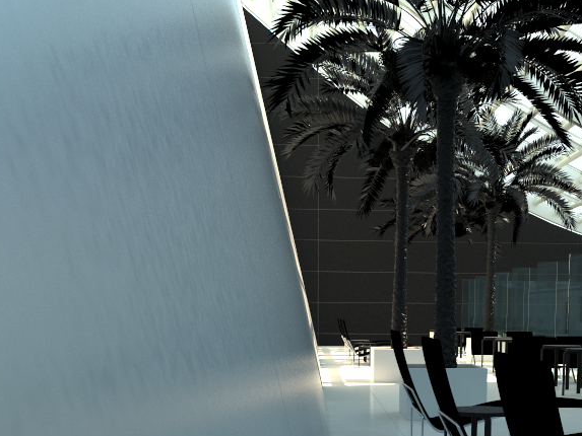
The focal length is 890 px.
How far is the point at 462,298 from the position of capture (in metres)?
33.3

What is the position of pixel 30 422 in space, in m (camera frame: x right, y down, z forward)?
(-0.10, 0.07, 0.33)

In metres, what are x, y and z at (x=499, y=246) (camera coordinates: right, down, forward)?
(7.76, 1.00, 33.18)

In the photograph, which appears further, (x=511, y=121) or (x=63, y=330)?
(x=511, y=121)

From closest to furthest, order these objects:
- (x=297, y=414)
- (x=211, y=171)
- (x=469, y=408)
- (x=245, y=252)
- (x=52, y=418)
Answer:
1. (x=52, y=418)
2. (x=211, y=171)
3. (x=245, y=252)
4. (x=297, y=414)
5. (x=469, y=408)

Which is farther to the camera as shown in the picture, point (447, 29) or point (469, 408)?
point (447, 29)

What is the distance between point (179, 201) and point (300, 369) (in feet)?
9.89

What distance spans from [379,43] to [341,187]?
2492 cm

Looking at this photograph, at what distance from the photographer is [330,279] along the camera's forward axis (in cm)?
3598

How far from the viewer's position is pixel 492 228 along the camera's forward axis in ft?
80.6

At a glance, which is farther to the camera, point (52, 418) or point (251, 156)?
point (251, 156)

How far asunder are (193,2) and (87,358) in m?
1.82

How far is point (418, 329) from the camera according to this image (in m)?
35.7

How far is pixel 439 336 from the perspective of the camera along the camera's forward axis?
1124 cm

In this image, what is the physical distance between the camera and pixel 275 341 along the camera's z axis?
2.30 meters

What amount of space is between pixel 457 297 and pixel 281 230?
28751mm

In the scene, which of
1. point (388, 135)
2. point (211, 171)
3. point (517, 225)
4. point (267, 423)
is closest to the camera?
point (267, 423)

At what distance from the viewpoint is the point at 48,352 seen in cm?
37

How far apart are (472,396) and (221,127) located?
913 cm

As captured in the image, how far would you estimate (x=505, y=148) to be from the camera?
1791 centimetres

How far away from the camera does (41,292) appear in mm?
389

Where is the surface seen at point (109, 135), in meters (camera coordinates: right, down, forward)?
(-0.12, -0.05, 0.65)

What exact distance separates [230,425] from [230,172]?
1156 millimetres
